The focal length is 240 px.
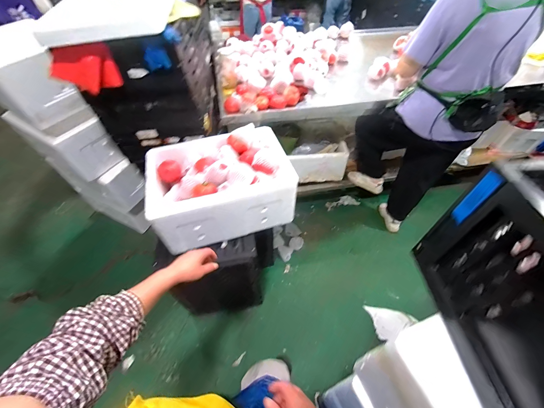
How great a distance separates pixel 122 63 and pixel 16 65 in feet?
1.74

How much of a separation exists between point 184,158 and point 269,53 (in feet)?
3.07

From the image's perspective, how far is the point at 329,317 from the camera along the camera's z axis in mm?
1347

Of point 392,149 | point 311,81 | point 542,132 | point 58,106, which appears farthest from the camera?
point 542,132

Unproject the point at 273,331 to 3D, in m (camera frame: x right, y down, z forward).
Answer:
(0.008, 0.667, 1.266)

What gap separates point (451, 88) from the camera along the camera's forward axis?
0.98m

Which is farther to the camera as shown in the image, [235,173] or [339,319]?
[339,319]

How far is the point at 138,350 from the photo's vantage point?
1219 mm

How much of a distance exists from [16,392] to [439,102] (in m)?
1.39

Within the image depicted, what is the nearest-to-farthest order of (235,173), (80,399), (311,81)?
1. (80,399)
2. (235,173)
3. (311,81)

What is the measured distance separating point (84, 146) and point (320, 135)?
131.8 centimetres

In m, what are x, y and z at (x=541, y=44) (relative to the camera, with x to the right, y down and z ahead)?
(1.719, -1.016, 1.535)

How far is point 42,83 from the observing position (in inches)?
42.65

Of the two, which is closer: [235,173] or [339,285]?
[235,173]

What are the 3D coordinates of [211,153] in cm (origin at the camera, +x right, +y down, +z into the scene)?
(-25.2, -21.3, 100.3)

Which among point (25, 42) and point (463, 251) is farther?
point (25, 42)

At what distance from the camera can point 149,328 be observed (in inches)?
50.61

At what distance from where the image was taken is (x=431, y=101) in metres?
1.04

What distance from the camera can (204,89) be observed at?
41.98 inches

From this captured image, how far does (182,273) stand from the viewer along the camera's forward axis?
0.53 metres

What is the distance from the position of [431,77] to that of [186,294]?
1540mm

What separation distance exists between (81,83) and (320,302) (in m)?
1.46

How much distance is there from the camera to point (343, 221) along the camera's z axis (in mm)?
1712
